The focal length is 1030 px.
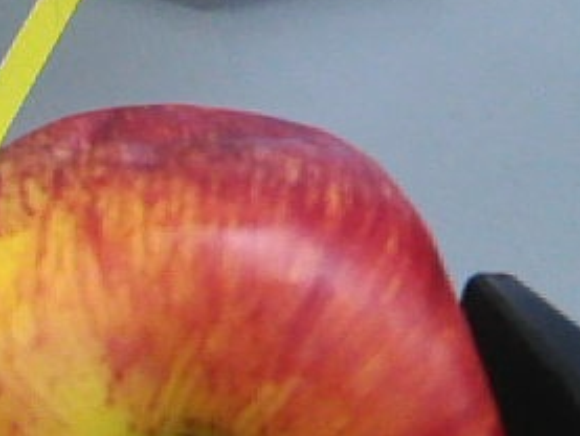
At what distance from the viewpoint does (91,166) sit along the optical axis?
10.5 centimetres

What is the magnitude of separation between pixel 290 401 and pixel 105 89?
124.3 cm

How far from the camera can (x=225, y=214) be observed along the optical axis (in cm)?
10.0

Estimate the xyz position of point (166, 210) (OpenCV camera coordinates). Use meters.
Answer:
(-0.012, -0.001, 0.099)

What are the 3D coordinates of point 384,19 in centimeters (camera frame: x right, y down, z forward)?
(12.4, -25.8, 134.7)

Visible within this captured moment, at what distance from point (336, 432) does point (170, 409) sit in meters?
0.015

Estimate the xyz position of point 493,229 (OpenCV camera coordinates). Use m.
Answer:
(0.229, 0.011, 1.224)

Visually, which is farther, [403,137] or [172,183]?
[403,137]

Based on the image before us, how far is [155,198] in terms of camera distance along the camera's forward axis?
0.100m

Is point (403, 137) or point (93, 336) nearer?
point (93, 336)

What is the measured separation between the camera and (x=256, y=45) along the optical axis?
133.1 cm

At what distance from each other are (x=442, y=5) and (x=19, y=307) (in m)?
1.313

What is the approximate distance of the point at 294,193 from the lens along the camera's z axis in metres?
0.103

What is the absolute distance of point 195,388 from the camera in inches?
3.85

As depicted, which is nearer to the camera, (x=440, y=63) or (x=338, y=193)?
(x=338, y=193)

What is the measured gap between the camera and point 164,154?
107 mm

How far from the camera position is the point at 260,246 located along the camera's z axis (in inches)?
3.88

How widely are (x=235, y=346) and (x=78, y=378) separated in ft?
0.048

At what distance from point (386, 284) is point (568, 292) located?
1137 millimetres

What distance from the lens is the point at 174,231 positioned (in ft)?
0.322

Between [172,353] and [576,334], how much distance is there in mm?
43
